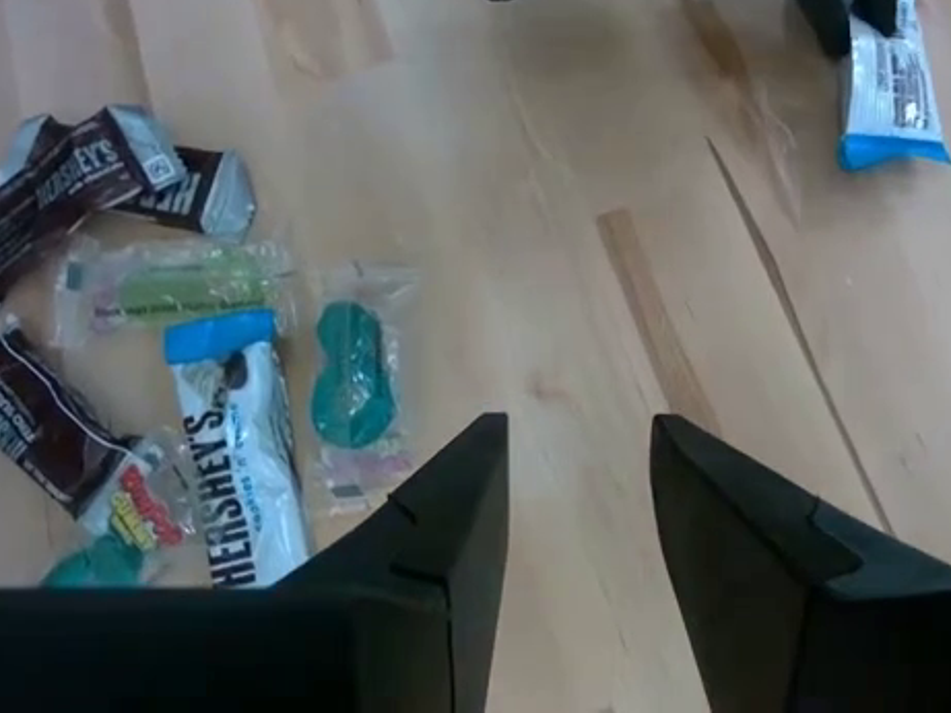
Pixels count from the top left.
<question>right shift needed to reach the teal candy at (355, 406)?</question>
<answer>No.</answer>
